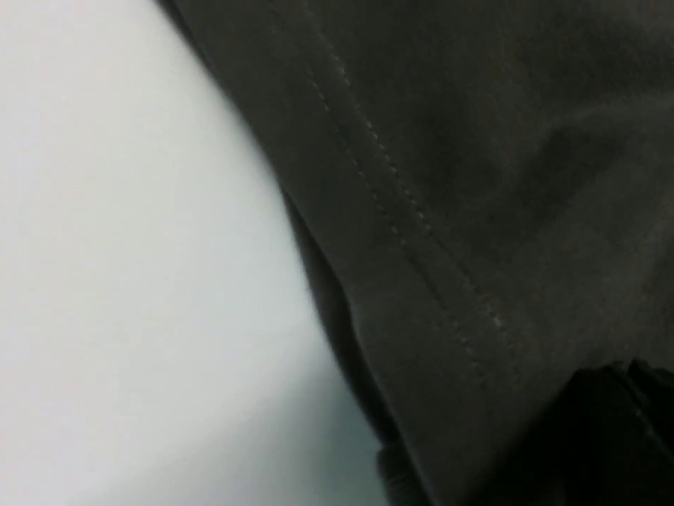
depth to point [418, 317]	13.2 cm
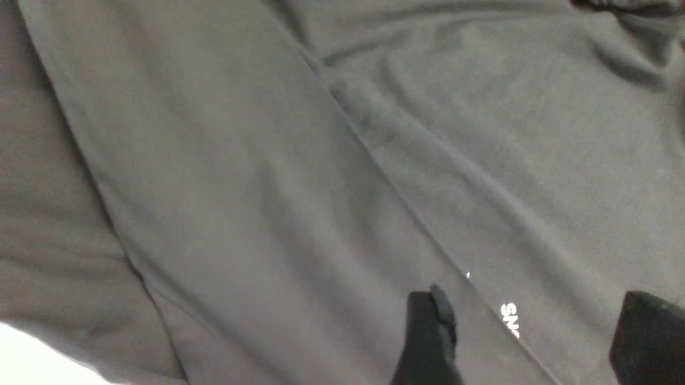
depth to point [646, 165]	34.9 cm
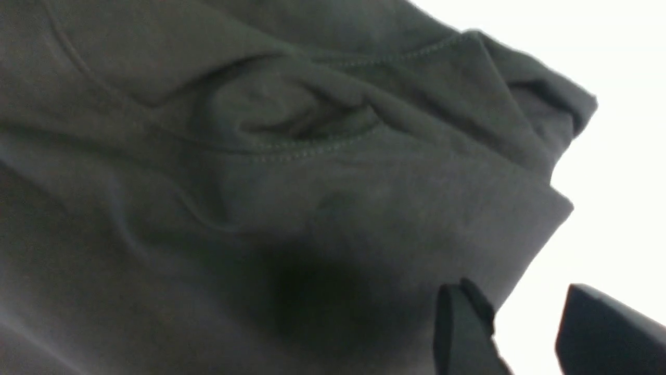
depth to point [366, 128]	17.1 cm
